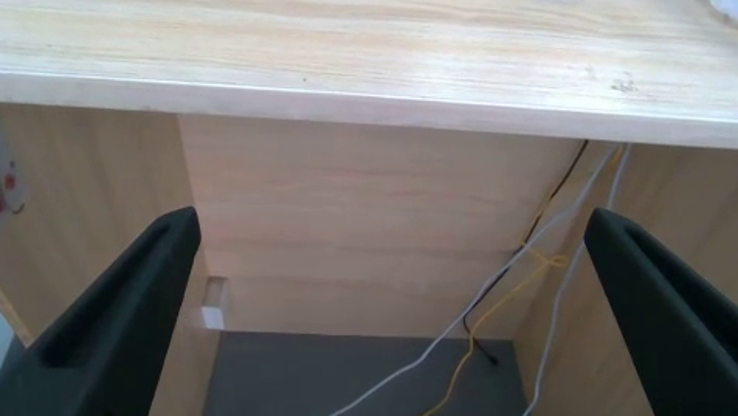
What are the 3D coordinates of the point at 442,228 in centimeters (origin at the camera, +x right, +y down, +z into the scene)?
(13.7, 4.2, 98.4)

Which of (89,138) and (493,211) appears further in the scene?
(493,211)

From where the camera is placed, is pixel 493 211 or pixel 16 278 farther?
pixel 493 211

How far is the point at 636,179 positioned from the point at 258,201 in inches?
24.81

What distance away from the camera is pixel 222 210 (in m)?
0.930

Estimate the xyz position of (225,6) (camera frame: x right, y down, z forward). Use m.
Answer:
(-0.095, -0.131, 0.338)

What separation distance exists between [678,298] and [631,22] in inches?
13.88

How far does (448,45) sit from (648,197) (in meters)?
0.587

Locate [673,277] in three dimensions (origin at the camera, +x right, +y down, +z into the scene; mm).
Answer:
(64, 15, 107)

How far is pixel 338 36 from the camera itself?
323mm

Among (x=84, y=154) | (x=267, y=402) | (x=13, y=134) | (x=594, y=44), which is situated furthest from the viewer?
(x=267, y=402)

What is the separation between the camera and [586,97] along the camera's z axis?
300 millimetres

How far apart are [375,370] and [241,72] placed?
0.974m

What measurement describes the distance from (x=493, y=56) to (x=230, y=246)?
2.557ft

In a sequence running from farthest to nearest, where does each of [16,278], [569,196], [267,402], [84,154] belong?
[267,402]
[569,196]
[84,154]
[16,278]

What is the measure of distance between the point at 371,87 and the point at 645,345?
8.15 inches

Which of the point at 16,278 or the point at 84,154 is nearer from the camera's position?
the point at 16,278

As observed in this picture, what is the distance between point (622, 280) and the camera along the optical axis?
0.384 feet

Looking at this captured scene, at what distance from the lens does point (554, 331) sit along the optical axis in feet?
3.388

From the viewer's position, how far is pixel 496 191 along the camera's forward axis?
0.928 meters

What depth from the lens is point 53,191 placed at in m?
0.463

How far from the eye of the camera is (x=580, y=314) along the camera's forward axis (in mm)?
940

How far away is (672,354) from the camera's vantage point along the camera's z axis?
9.6 cm
